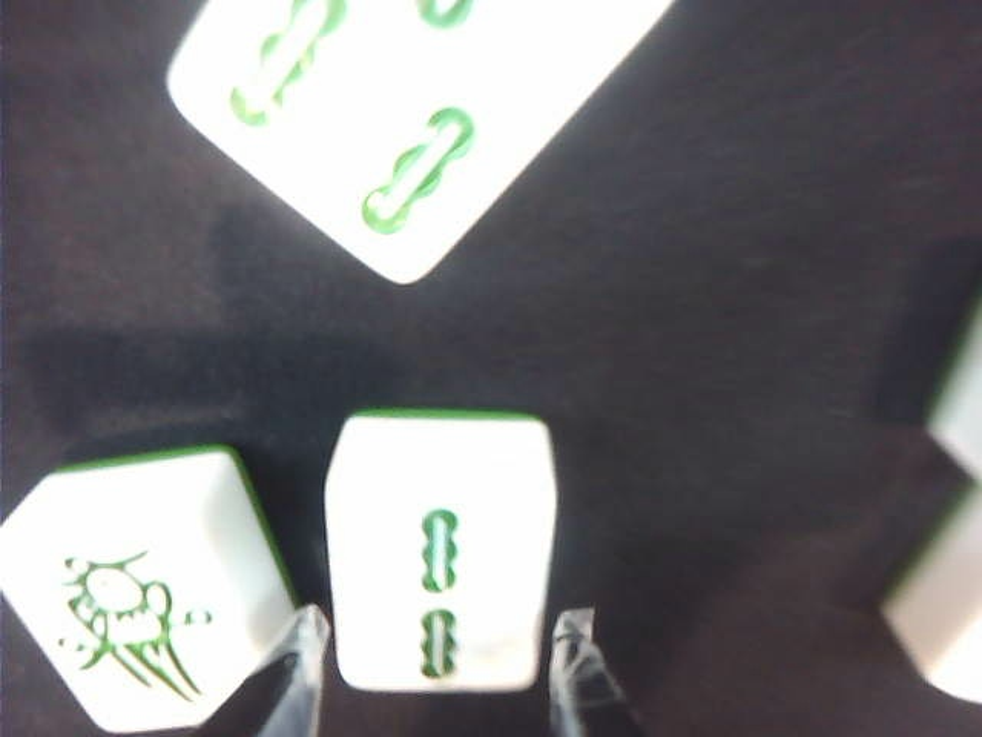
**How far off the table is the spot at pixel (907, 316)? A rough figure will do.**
0 centimetres

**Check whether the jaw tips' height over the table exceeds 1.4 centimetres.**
yes

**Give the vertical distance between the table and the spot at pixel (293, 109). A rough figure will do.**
2 centimetres

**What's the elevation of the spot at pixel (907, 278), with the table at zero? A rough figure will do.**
0 centimetres

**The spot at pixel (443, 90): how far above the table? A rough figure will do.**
2 centimetres

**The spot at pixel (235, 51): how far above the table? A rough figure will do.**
2 centimetres

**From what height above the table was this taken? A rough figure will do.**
10 centimetres

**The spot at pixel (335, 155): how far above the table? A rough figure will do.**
2 centimetres

